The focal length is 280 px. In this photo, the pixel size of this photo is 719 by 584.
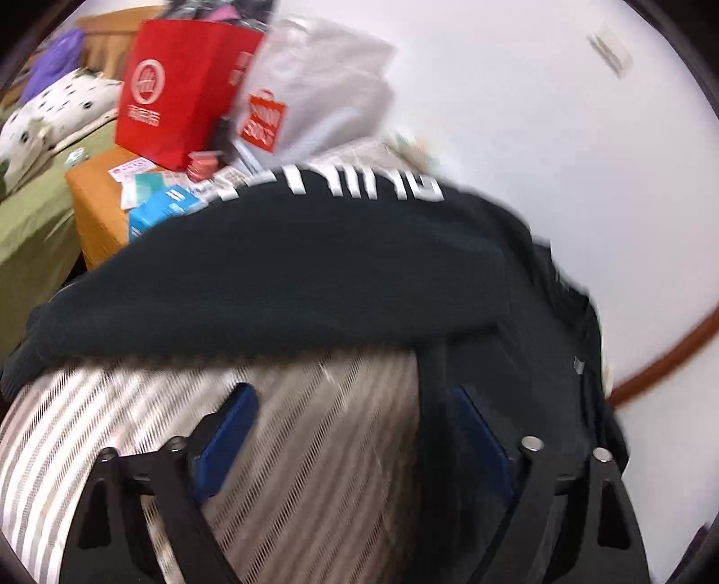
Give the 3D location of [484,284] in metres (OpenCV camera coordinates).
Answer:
(0.120, -0.023, 0.238)

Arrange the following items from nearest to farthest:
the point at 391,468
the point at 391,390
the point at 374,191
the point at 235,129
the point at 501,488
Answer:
the point at 501,488
the point at 391,468
the point at 391,390
the point at 374,191
the point at 235,129

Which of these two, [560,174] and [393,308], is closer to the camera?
[393,308]

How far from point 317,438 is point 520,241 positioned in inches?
18.66

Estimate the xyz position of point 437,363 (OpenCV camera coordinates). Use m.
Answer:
(0.052, 0.034, 0.168)

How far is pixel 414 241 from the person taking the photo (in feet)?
0.790

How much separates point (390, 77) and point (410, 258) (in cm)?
41.2

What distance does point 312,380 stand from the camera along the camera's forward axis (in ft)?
0.454

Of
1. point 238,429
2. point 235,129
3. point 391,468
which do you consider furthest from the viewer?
point 235,129

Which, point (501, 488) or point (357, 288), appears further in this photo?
point (357, 288)

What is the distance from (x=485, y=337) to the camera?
221 mm

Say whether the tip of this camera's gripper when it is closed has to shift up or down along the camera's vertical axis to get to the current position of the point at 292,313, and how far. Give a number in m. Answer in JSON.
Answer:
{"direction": "up", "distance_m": 0.033}

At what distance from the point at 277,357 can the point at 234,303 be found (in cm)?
3.6

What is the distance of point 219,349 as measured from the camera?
0.349 ft

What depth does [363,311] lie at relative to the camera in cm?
15.8

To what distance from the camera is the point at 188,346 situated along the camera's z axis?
9.8cm

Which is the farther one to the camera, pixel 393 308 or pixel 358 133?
pixel 358 133

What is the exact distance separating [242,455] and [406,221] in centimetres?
24.3

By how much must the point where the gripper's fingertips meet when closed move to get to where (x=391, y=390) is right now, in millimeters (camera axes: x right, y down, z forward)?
(22, 14, 31)

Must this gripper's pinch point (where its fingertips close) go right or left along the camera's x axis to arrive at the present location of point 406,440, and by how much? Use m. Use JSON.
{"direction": "right", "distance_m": 0.030}

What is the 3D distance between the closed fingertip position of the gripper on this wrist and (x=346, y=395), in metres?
0.018

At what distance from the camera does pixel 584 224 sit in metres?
0.394

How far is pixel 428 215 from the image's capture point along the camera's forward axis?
29.6cm

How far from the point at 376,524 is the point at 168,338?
0.130 meters

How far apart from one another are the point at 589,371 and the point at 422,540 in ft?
2.013

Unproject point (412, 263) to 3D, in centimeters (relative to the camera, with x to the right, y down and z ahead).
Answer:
(4.5, -3.7, 21.5)

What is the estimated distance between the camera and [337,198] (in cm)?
22.7
